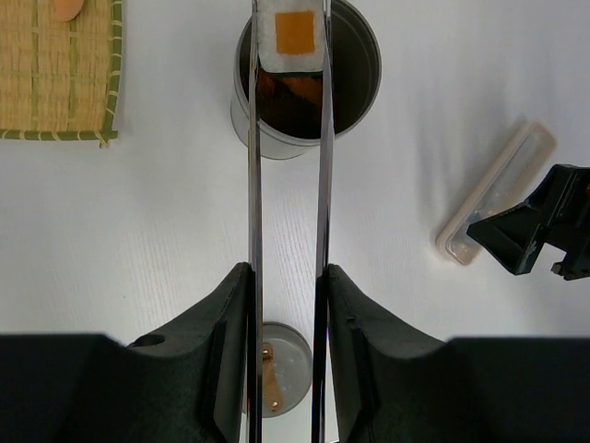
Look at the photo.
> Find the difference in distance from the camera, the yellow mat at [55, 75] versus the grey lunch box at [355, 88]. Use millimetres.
by 59 millimetres
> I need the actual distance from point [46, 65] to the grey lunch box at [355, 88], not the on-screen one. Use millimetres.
Roughly 299 millimetres.
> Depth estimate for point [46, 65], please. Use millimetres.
The camera is 345 millimetres from point [46, 65].
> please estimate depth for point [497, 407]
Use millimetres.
Its depth is about 32 millimetres.
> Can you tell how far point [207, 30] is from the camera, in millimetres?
The camera is 374 millimetres from point [207, 30].
